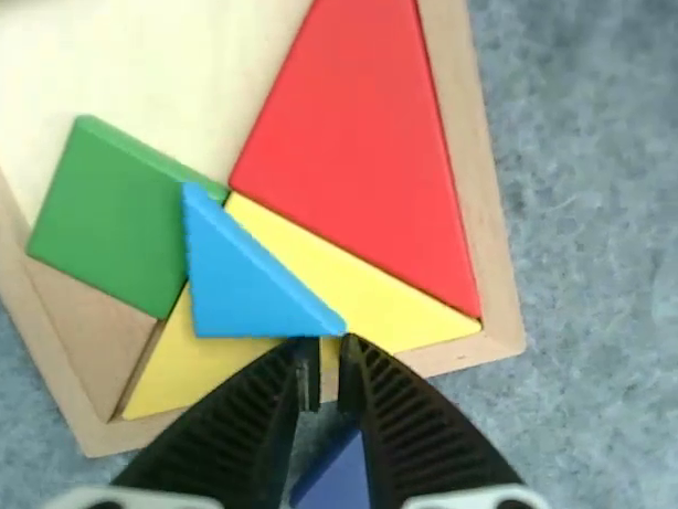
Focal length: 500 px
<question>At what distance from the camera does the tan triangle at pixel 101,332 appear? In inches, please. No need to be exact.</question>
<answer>Roughly 5 in.</answer>
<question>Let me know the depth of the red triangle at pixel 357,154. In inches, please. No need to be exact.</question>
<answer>Roughly 4 in.</answer>
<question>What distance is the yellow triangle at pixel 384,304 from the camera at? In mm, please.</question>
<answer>Roughly 120 mm.</answer>
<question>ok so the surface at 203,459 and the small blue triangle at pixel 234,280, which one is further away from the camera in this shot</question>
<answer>The small blue triangle at pixel 234,280.</answer>
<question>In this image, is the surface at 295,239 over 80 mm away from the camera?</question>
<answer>Yes.</answer>
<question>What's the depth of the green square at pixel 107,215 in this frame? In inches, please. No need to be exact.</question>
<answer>Roughly 5 in.</answer>
